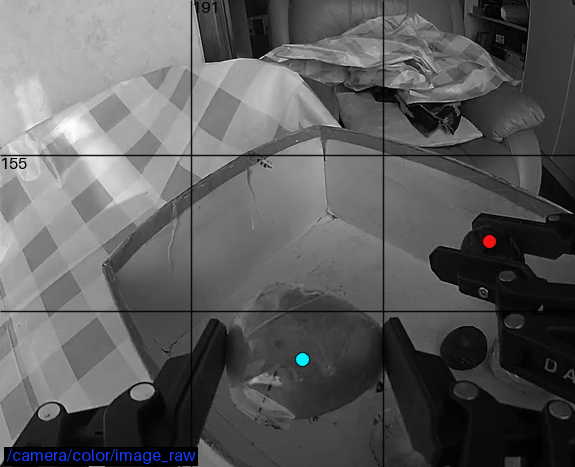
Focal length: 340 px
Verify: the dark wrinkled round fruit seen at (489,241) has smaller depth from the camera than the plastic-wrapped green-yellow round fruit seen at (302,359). no
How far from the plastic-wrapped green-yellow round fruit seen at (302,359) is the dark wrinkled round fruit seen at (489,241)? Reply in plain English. A string stretched from the dark wrinkled round fruit seen at (489,241) to the plastic-wrapped green-yellow round fruit seen at (302,359) would measure 10.6 centimetres.
